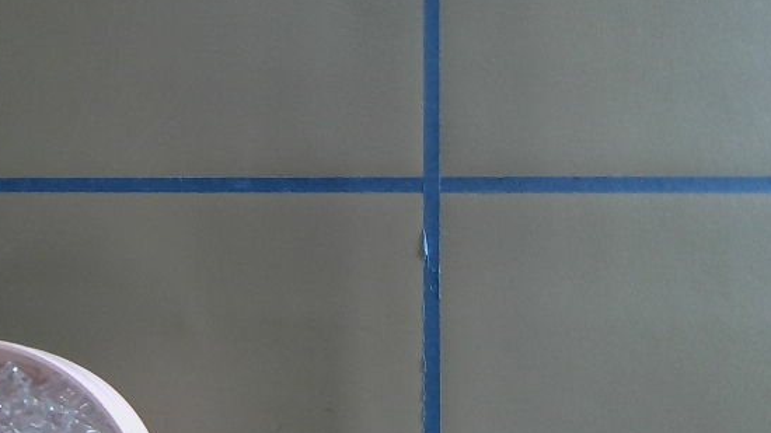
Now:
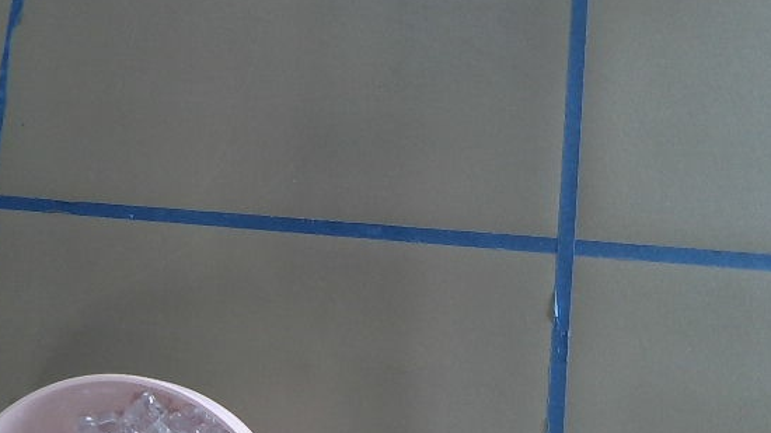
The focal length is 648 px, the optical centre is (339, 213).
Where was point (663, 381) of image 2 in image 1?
[533, 309]
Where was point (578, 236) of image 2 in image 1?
[442, 173]
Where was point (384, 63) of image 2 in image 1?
[244, 16]
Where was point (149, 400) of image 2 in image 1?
[13, 370]
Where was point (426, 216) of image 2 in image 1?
[294, 165]
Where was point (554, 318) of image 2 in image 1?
[424, 257]
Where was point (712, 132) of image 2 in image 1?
[566, 62]
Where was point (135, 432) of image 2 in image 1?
out of view
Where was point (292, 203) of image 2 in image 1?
[159, 163]
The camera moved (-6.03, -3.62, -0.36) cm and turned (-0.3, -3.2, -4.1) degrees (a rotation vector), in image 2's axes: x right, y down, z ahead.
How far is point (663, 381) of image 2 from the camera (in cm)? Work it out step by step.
Match in image 1: (533, 309)
Lens distortion: small
Without the rotation = (533, 309) rotated by (0.3, 3.2, 4.1) degrees = (566, 322)
Disparity in x = 566 - 663 = -97 px
Pixels from centre = 566 - 339 = 227 px
Depth = (focal length * move right - pixels from centre * move ahead) / disparity = (648 * (-6.03) - 227 * (-0.36)) / (-97) = (-3907.44 - (-81.72)) / (-97) = -3825.72 / (-97) = 39.4 cm
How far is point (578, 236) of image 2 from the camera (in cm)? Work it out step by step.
Match in image 1: (442, 173)
Lens distortion: small
Without the rotation = (442, 173) rotated by (0.3, 3.2, 4.1) degrees = (482, 178)
Disparity in x = 482 - 578 = -96 px
Pixels from centre = 482 - 339 = 143 px
Depth = (focal length * move right - pixels from centre * move ahead) / disparity = (648 * (-6.03) - 143 * (-0.36)) / (-96) = (-3907.44 - (-51.48)) / (-96) = -3855.96 / (-96) = 40.2 cm
